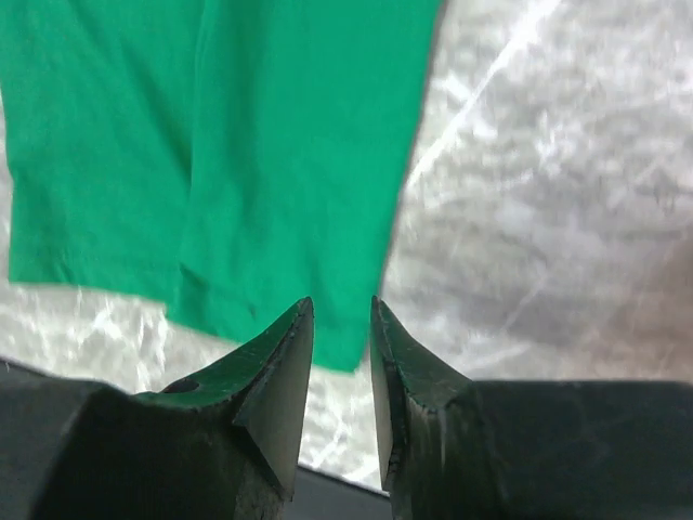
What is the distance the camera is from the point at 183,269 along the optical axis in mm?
208

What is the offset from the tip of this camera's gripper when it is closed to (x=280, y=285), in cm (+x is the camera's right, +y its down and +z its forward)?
(-3.1, -0.5, 6.1)

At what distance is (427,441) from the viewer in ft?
0.159

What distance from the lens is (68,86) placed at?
0.205m

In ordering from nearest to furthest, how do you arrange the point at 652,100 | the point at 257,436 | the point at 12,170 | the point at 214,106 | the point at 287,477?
the point at 257,436 < the point at 287,477 < the point at 652,100 < the point at 214,106 < the point at 12,170

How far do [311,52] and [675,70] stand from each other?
14.2 centimetres

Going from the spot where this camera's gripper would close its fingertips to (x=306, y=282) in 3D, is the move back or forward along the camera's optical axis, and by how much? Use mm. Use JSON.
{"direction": "forward", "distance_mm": 59}

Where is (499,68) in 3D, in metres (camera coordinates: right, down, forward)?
(0.058, -0.076, 0.171)

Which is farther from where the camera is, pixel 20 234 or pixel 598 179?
pixel 20 234

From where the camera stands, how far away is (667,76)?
0.527 feet

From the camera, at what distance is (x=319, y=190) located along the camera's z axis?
0.197m

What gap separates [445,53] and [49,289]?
0.255m

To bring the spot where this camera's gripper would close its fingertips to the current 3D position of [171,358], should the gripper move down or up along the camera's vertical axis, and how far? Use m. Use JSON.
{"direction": "down", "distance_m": 0.040}

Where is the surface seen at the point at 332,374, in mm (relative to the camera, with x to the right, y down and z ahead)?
(-12, 62, 228)

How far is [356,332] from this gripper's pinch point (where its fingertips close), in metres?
0.065

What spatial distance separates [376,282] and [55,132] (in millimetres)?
179

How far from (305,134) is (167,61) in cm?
7.1

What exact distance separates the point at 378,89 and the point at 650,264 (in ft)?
0.456

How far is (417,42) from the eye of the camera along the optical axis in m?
0.173

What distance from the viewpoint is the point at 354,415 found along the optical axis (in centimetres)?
23.4

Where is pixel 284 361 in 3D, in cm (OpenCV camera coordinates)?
(-1.6, 2.3, 9.5)

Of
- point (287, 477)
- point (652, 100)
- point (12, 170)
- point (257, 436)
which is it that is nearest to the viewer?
point (257, 436)

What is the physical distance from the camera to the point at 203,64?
0.611 feet

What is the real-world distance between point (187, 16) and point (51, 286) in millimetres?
176

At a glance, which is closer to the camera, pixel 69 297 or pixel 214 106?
pixel 214 106

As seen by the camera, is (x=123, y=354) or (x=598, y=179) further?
(x=123, y=354)

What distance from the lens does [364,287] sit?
8.10 inches
